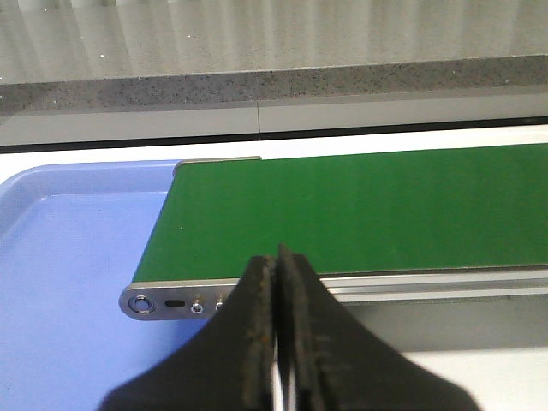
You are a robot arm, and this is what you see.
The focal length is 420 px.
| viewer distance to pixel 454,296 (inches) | 10.1 |
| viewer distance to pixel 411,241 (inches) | 10.7 |
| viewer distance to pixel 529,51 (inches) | 20.2 |
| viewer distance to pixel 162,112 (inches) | 21.5 |
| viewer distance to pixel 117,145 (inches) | 22.4 |
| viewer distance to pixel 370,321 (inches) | 11.7 |
